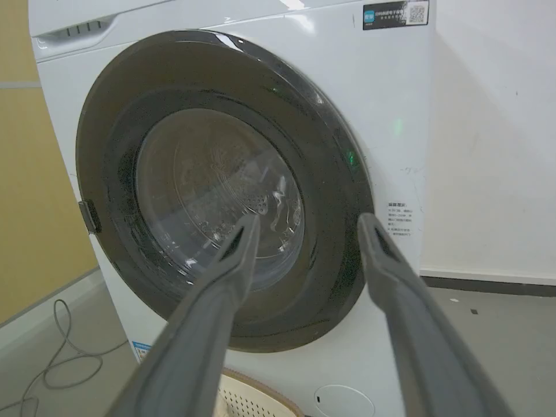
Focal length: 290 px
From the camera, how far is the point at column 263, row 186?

0.46 metres.

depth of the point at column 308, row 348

0.49 metres.

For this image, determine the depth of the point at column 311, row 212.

0.38 metres.

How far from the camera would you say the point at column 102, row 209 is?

0.50 metres.

